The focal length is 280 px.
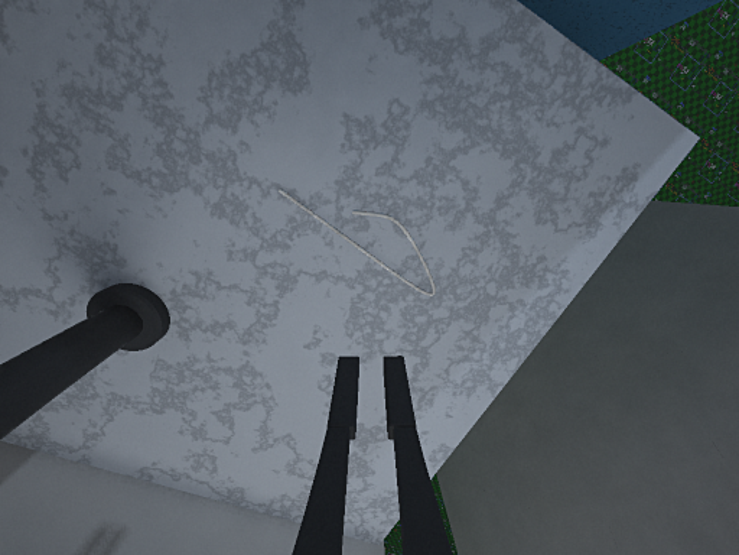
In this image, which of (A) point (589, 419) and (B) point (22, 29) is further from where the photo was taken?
(A) point (589, 419)

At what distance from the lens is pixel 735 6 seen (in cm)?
93.5

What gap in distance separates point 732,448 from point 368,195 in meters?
0.545

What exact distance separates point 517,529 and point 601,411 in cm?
27.9

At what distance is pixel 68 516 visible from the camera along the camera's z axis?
15.74 inches

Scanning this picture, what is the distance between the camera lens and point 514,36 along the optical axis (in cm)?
29.2

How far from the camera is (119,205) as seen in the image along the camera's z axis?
0.331 m

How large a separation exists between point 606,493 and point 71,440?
2.747 feet

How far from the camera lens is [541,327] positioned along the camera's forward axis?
40.8 cm

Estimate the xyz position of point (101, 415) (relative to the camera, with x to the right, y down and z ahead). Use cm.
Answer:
(-40.4, 20.8, 42.7)

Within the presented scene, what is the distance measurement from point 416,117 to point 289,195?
0.549 ft

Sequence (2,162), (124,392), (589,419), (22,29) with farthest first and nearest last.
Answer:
(589,419) > (124,392) > (2,162) > (22,29)

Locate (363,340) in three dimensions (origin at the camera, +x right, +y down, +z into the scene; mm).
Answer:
(-9, 89, 403)

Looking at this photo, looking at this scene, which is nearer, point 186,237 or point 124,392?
point 186,237

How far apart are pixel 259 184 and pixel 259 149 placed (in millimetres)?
37

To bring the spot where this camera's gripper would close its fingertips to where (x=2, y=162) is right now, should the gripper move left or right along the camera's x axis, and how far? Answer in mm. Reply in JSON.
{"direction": "left", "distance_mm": 404}

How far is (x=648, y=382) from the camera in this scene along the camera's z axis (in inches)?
17.86

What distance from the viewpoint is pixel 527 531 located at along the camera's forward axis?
1.717 feet

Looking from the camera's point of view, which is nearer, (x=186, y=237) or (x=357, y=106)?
(x=357, y=106)

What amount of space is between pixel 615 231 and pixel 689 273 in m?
0.237

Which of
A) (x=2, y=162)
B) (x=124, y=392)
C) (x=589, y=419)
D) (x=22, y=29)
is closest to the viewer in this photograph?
(x=22, y=29)

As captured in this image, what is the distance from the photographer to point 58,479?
0.428m

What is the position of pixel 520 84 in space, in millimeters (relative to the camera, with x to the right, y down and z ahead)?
(163, -209, 307)

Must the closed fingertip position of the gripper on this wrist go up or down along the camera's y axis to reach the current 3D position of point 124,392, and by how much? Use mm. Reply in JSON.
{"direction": "down", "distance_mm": 127}

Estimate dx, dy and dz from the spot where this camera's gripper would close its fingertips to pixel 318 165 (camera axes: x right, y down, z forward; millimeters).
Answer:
(-60, -169, 188)

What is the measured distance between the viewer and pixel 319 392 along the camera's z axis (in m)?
0.429

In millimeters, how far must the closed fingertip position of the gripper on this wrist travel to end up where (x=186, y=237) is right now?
319
